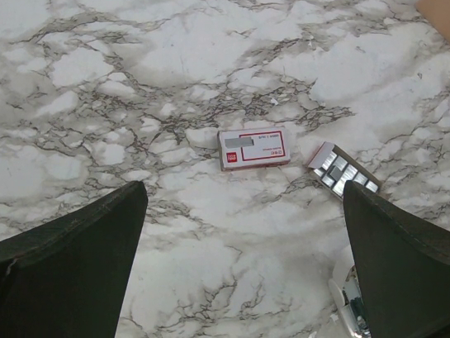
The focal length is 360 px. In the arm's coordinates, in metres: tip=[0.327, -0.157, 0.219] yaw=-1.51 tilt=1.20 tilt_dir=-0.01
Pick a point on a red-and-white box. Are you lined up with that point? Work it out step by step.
Red-and-white box: pixel (253, 147)
Going straight down, the gripper lands at: (214, 230)
Error right in the picture ≈ 0.035 m
Error up in the picture ≈ 0.078 m
Picture right, in the arm's axes = (cos(yaw), sin(yaw)) = (cos(-1.51), sin(-1.51)) = (0.061, -0.998)
Picture up, in the arm's axes = (-sin(yaw), cos(yaw)) = (0.998, 0.061)
Move = error right × picture right + error up × picture up = 0.035 × (0.061, -0.998) + 0.078 × (0.998, 0.061) = (0.080, -0.030) m
Goal = tip + move = (0.327, -0.157) + (0.080, -0.030) = (0.407, -0.187) m
Length of the move = √(0.080² + (-0.030)²) = 0.085 m
Lined up (within 0.02 m)? 0.085 ≥ 0.02, so no
